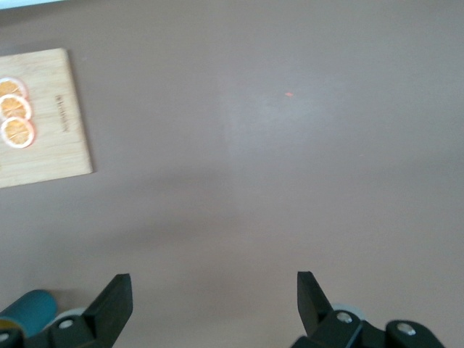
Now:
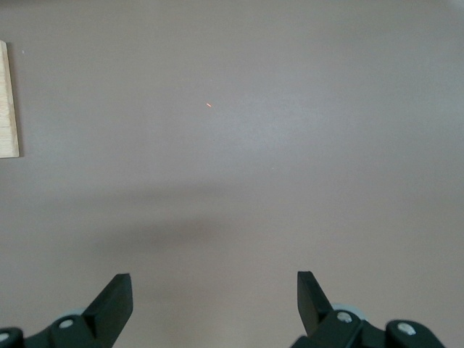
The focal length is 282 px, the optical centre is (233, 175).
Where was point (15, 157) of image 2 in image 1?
[89, 173]
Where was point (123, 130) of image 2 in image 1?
[200, 131]
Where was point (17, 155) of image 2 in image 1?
[90, 171]
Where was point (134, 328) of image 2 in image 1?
[229, 336]
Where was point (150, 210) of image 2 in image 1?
[236, 214]
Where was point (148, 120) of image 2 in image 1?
[226, 118]
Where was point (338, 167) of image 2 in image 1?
[429, 147]
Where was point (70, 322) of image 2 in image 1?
on the gripper
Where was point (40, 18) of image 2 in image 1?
[100, 19]
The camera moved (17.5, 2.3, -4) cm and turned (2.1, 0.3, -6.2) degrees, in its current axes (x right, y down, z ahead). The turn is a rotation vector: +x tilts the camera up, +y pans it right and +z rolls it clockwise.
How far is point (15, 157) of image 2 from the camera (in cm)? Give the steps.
Same point in image 1: (89, 173)
Lens distortion: small
Without the rotation = (89, 173) rotated by (-2.1, -0.3, 6.2) degrees = (88, 168)
Shift in x = 88 - 15 = 73 px
Pixels from centre = 88 - 233 = -145 px
Depth = (focal length * move right - pixels from centre * move ahead) / shift = (282 * 17.5 - (-145) * (-4)) / 73 = (4935 - 580) / 73 = 4355 / 73 = 59.7 cm
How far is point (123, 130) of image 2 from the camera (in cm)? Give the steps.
Same point in image 1: (200, 131)
Lens distortion: small
Without the rotation = (200, 131) rotated by (-2.1, -0.3, 6.2) degrees = (203, 138)
Shift in x = 203 - 123 = 80 px
Pixels from centre = 203 - 233 = -30 px
Depth = (focal length * move right - pixels from centre * move ahead) / shift = (282 * 17.5 - (-30) * (-4)) / 80 = (4935 - 120) / 80 = 4815 / 80 = 60.2 cm
